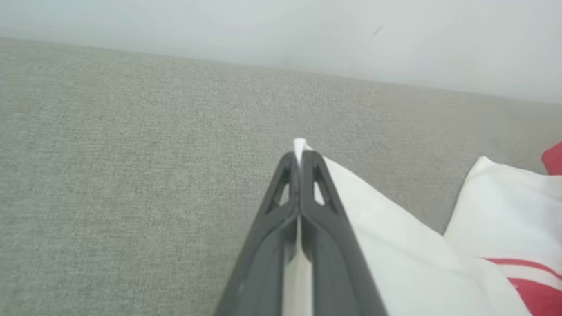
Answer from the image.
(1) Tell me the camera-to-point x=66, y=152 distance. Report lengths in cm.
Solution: 19.1cm
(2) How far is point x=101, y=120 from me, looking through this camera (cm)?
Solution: 21.4cm
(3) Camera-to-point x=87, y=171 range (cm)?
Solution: 18.4cm
